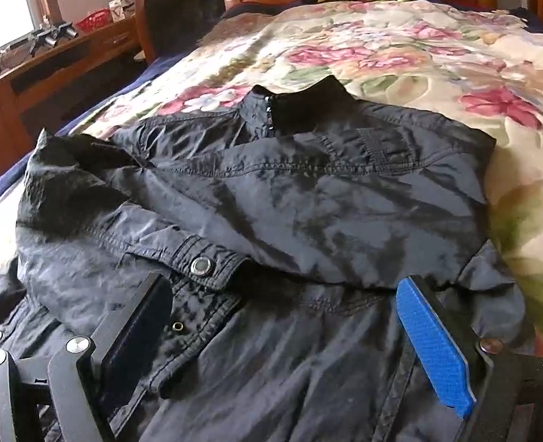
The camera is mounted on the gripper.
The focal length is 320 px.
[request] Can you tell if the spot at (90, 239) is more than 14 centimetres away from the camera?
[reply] yep
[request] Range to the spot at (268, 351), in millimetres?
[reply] I'd estimate 189 millimetres.
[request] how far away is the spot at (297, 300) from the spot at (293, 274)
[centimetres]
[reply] roughly 2.2 centimetres
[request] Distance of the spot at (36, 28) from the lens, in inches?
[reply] Roughly 47.4 inches from the viewpoint.
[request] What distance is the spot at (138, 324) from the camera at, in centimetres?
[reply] I'd estimate 8.6 centimetres.
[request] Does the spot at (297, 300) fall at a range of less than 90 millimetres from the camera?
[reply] nope
